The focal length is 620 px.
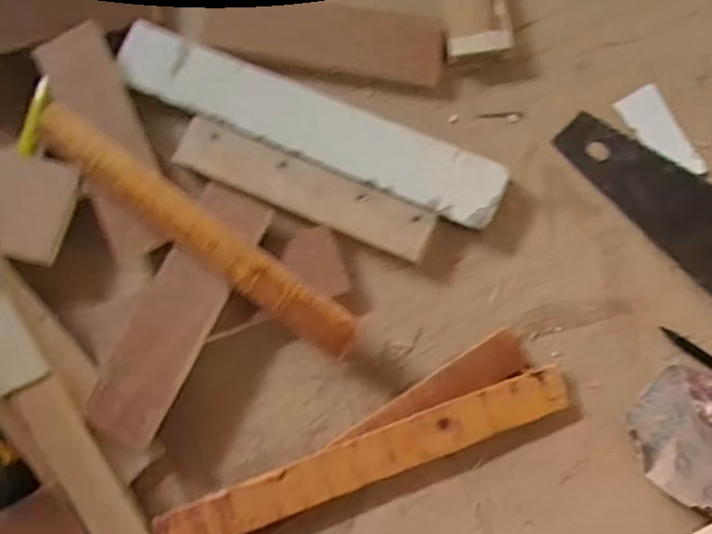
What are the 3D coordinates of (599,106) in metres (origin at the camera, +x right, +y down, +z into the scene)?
(0.188, -0.124, 0.464)

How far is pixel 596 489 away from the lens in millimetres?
413

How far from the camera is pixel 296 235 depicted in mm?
469

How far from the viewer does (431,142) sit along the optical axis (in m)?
0.467

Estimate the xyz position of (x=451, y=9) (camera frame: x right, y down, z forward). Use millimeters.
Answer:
(75, -203, 483)

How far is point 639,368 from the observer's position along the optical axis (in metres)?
0.422

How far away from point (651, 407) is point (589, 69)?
0.260m

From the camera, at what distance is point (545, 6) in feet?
1.569

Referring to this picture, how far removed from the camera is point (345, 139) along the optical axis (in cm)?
47.7

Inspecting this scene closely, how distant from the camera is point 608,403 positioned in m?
0.420

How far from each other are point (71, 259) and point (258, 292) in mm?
162

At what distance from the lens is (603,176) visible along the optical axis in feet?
1.482

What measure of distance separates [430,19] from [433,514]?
373 mm

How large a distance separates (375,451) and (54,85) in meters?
0.373

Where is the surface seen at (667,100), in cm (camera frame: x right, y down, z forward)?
(23.8, -12.7, 45.5)

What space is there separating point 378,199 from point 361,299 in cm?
7.7

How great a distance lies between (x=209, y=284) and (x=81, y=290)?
0.110 m

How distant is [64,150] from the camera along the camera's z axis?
0.494m
